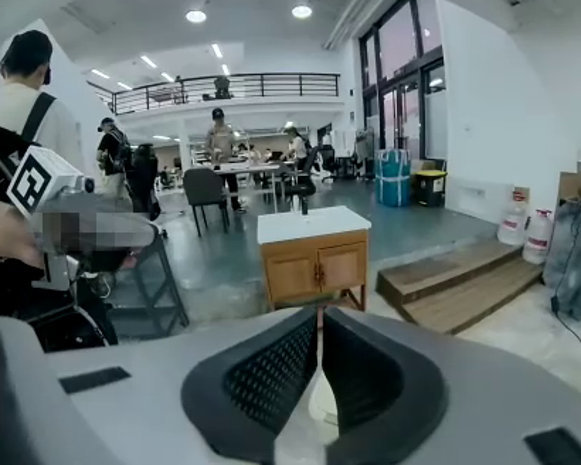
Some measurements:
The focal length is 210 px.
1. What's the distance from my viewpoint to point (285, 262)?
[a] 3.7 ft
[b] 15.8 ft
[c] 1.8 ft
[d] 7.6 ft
a
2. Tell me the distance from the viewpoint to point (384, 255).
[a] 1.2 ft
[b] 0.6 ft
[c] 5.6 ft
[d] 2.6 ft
c
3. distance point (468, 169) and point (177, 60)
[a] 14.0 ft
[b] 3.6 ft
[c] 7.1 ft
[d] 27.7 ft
d
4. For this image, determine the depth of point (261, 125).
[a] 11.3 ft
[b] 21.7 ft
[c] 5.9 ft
b
